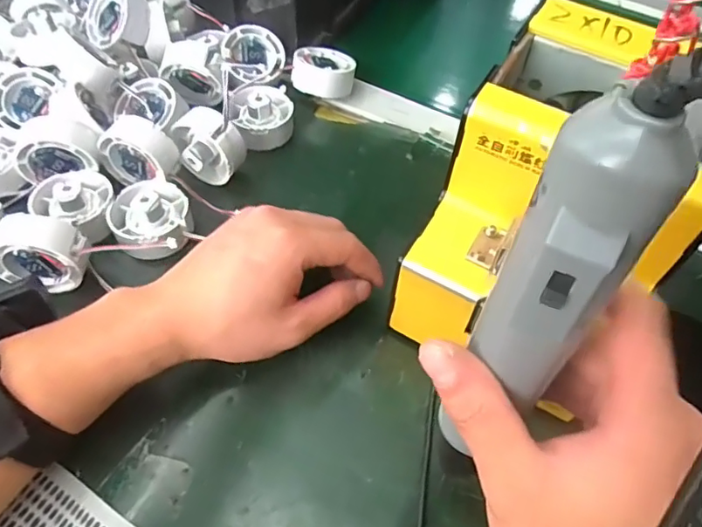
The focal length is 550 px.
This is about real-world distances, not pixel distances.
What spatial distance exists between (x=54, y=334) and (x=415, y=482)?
0.205 meters

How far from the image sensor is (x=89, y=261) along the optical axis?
0.367 meters

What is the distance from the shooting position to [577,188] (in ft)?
0.435

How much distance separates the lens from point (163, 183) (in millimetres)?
397

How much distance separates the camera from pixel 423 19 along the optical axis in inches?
27.79

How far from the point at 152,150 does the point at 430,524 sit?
0.987 ft

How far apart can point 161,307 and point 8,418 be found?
83 millimetres

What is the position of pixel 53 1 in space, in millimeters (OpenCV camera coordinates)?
(-264, -233, 485)

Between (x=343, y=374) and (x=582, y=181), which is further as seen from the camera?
(x=343, y=374)

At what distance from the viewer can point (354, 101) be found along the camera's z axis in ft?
1.625

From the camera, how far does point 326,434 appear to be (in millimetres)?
315

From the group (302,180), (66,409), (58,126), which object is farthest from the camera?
(302,180)

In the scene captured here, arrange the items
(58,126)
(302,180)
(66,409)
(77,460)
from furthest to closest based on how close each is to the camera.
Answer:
1. (302,180)
2. (58,126)
3. (77,460)
4. (66,409)

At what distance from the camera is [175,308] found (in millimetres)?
281

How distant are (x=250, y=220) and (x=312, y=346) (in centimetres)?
9.6

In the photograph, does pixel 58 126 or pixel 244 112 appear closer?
pixel 58 126

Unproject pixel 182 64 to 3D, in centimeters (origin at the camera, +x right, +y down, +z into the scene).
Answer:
(-13.8, -16.3, 44.7)

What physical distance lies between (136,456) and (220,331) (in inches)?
3.42

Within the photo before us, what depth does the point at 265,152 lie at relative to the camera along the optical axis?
0.461 metres

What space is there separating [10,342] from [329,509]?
0.186m

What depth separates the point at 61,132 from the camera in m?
0.385

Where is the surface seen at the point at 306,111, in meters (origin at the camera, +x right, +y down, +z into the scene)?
(-0.040, -0.135, 0.485)

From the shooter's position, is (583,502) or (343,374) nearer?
(583,502)
